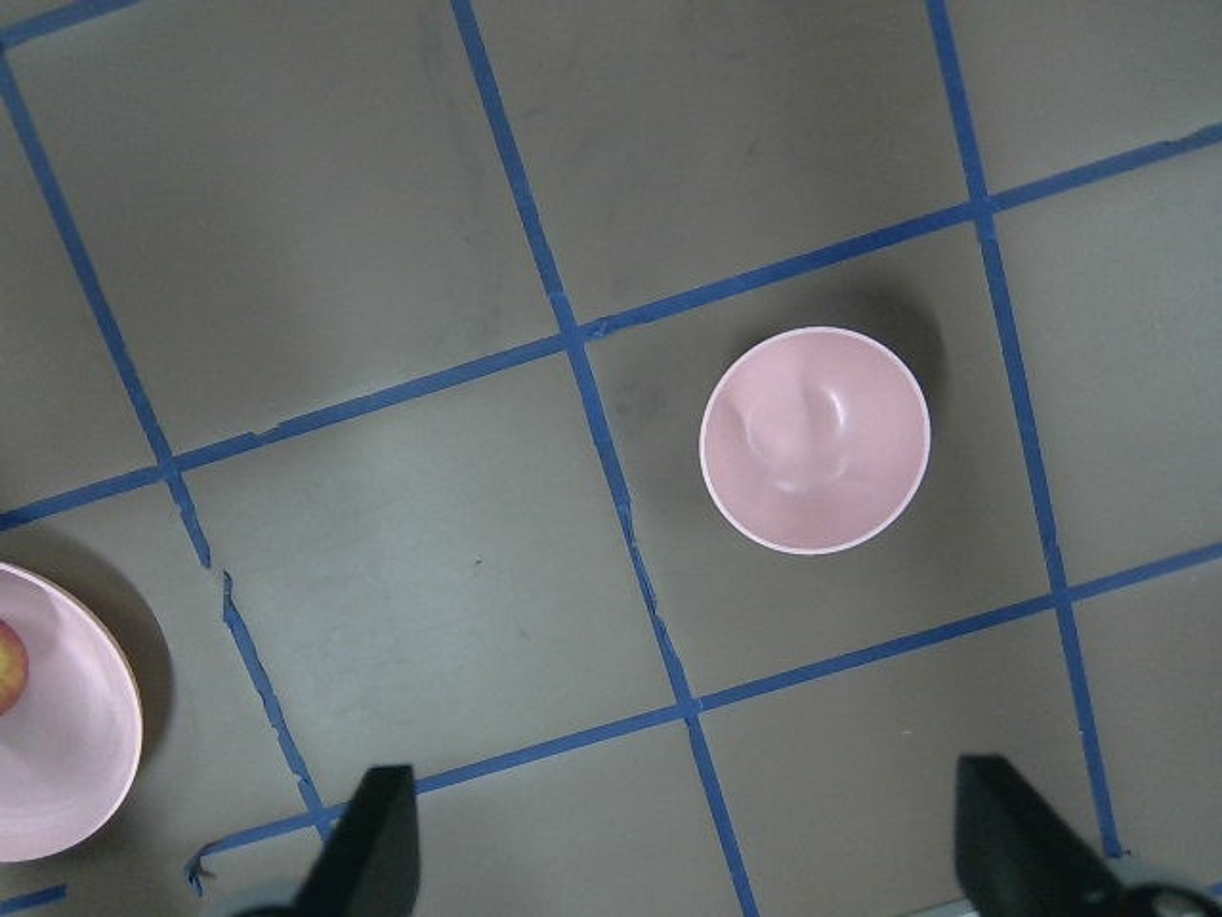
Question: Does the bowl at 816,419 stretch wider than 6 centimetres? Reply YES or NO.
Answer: YES

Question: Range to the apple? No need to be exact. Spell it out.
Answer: Fifty-one centimetres

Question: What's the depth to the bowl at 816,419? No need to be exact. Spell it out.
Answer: Fifty-one centimetres

